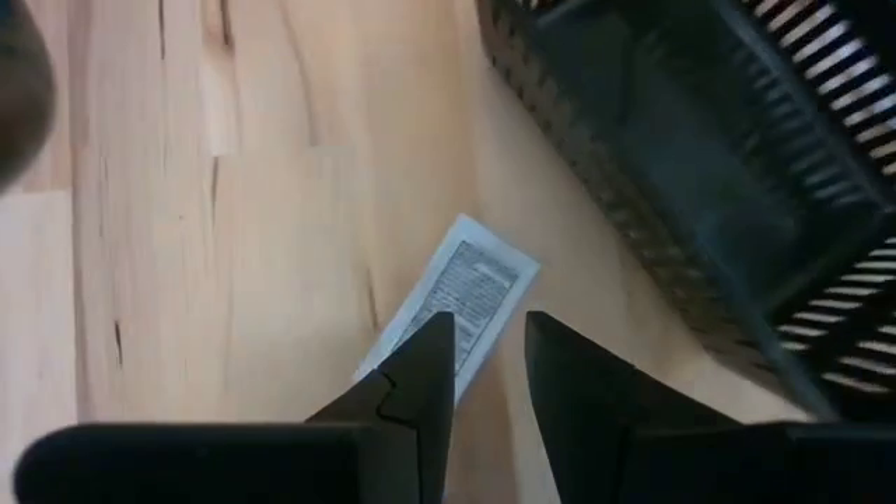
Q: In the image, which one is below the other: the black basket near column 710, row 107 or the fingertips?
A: The fingertips
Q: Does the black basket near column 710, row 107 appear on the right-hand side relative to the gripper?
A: Yes
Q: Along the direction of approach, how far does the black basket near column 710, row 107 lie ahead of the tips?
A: Around 7.0 cm
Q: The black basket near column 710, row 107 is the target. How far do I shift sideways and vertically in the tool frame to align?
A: Right 8.1 cm, then up 5.1 cm
